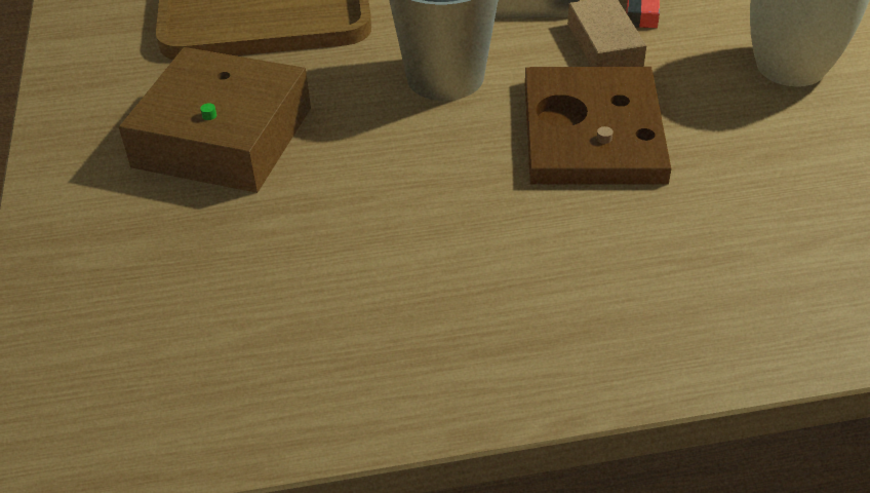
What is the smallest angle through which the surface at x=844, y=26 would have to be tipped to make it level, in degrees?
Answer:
85
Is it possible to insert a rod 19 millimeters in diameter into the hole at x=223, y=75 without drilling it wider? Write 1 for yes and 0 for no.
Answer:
0
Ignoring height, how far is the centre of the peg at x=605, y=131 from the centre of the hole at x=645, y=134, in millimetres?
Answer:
30
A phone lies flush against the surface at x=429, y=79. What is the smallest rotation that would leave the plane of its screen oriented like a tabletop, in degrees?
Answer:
82
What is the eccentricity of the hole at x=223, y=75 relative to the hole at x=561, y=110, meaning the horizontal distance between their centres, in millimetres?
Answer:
247
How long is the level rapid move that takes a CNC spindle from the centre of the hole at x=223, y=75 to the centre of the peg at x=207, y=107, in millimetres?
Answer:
47
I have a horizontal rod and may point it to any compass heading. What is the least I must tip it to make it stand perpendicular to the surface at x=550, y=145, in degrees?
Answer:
90
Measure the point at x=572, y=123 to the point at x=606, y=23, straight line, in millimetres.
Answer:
110
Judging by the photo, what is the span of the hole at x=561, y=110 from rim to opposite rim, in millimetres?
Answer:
37
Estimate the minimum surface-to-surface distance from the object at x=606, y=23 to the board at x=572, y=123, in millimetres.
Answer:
9
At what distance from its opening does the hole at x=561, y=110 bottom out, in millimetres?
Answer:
12
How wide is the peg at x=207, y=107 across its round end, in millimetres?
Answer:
10
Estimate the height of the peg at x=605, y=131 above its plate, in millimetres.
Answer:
7
